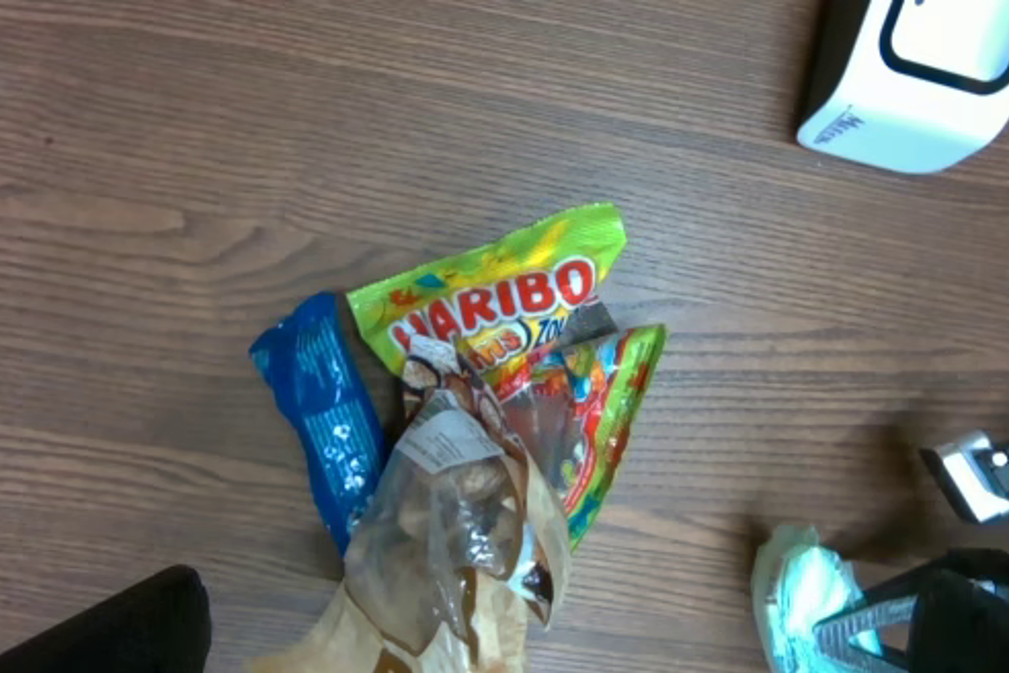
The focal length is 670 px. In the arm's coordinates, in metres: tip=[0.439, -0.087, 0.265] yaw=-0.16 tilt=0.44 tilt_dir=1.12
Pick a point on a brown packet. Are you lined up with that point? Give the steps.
Brown packet: at (409, 665)
Where the gripper would land: (487, 435)
Error right in the picture ≈ -0.033 m
Error up in the picture ≈ -0.093 m
Picture right, in the arm's axes = (cos(yaw), sin(yaw)) = (cos(-0.16), sin(-0.16)) = (0.987, -0.159)
Picture up, in the arm's axes = (-sin(yaw), cos(yaw)) = (0.159, 0.987)
Move = error right · picture right + error up · picture up = -0.033 · (0.987, -0.159) + (-0.093) · (0.159, 0.987) = (-0.047, -0.087) m
New position = tip + move = (0.439, -0.087) + (-0.047, -0.087) = (0.392, -0.174) m
Length of the move = √((-0.047)² + (-0.087)²) = 0.099 m
Lined up (within 0.02 m)? 0.099 ≥ 0.02, so no
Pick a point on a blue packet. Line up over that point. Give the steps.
Blue packet: at (298, 349)
Where the gripper would land: (487, 435)
Error right in the picture ≈ -0.086 m
Error up in the picture ≈ 0.036 m
Picture right, in the arm's axes = (cos(yaw), sin(yaw)) = (cos(-0.16), sin(-0.16)) = (0.987, -0.159)
Picture up, in the arm's axes = (-sin(yaw), cos(yaw)) = (0.159, 0.987)
Move = error right · picture right + error up · picture up = -0.086 · (0.987, -0.159) + 0.036 · (0.159, 0.987) = (-0.079, 0.049) m
New position = tip + move = (0.439, -0.087) + (-0.079, 0.049) = (0.360, -0.038) m
Length of the move = √((-0.079)² + 0.049²) = 0.093 m
Lined up to begin with (within 0.02 m)? 0.093 ≥ 0.02, so no
